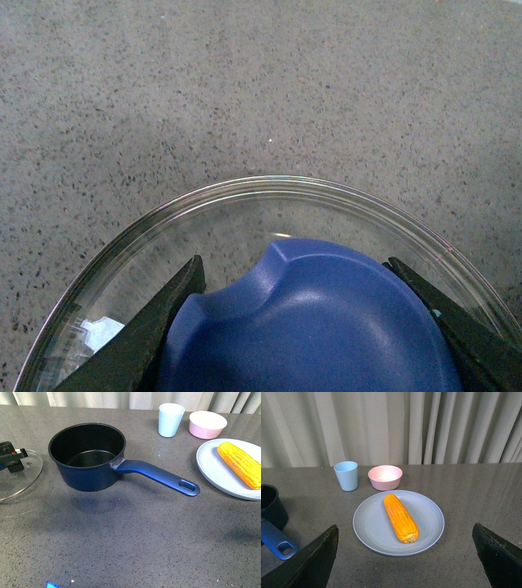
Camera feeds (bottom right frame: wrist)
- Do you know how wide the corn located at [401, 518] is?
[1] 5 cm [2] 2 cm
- 1
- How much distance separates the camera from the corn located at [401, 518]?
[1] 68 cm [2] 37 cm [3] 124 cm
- 2
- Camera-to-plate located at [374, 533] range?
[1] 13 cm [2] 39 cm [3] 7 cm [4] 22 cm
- 2
